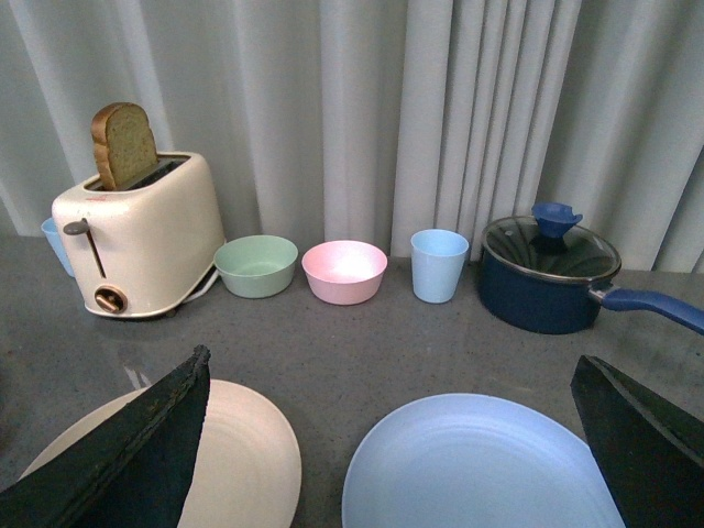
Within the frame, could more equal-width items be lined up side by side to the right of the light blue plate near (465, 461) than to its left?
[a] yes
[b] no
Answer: [b] no
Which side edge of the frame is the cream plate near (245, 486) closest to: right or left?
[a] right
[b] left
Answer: [b] left
